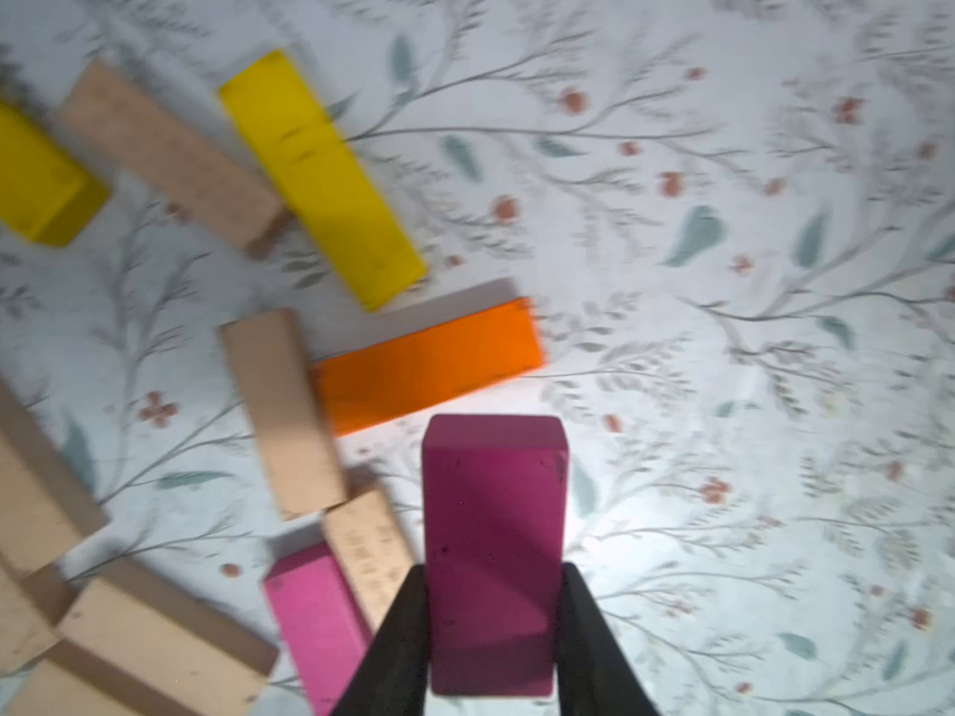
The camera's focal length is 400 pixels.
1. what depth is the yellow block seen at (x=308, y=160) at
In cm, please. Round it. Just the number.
15
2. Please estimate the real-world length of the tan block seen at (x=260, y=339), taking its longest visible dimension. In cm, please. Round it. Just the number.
7
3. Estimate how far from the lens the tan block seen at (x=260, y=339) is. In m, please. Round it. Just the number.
0.15
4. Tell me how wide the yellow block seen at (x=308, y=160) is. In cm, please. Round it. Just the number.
3
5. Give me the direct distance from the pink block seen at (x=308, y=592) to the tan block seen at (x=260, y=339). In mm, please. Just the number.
95
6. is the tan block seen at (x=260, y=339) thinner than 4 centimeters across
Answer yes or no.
yes
